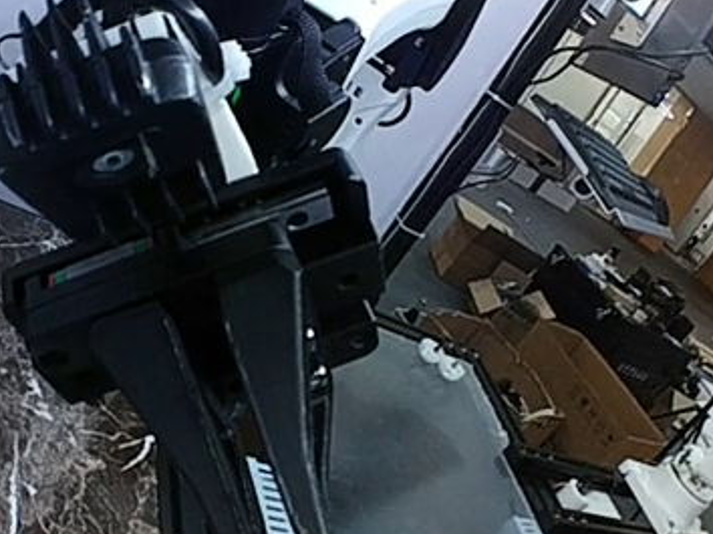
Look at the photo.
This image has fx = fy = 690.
How much distance separates the camera from the spot at (246, 93)?
A: 179 mm
B: 383 mm
C: 560 mm
D: 262 mm
Answer: D
Please report the distance between the lens and the spot at (246, 99).
A: 264 mm
B: 47 mm
C: 148 mm
D: 83 mm
Answer: A
How far is the spot at (397, 250) from where the picture was taken?
A: 433 mm
B: 921 mm
Answer: B
Estimate the camera's range to the spot at (520, 61).
A: 5391 mm
B: 1522 mm
C: 2865 mm
D: 809 mm
Answer: D
Depth to the spot at (200, 275), please.
A: 163 mm
B: 1148 mm
C: 599 mm
D: 313 mm
Answer: A
How far off is the spot at (611, 162) from whoever took this picture?
A: 858 mm
B: 2356 mm
C: 1422 mm
D: 518 mm
Answer: A
